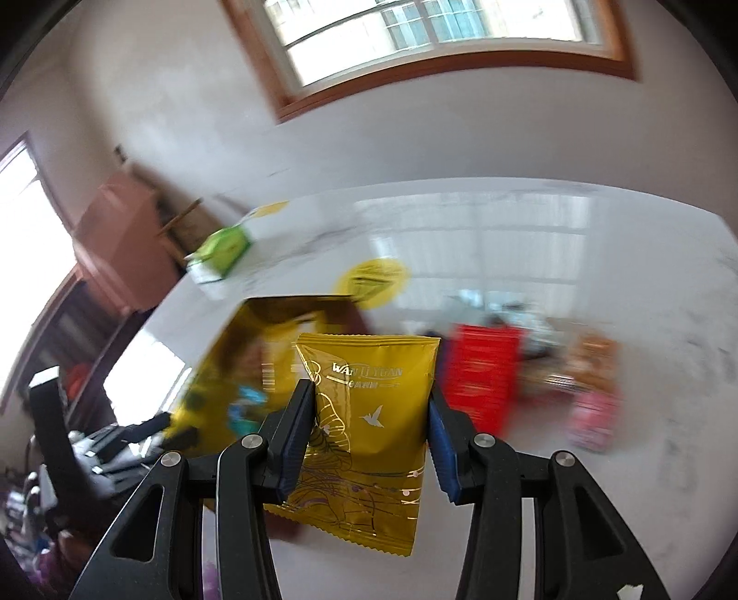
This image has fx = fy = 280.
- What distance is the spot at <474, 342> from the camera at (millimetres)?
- 215 millimetres.
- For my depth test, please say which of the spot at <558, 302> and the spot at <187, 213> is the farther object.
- The spot at <187, 213>.
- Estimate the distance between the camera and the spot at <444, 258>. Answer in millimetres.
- 347 millimetres.
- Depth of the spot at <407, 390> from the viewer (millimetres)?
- 101 millimetres.
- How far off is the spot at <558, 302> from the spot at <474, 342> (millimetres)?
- 118 millimetres.
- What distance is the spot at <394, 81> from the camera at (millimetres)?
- 786 millimetres.
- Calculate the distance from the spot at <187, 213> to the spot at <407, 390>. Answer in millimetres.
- 1958 millimetres.
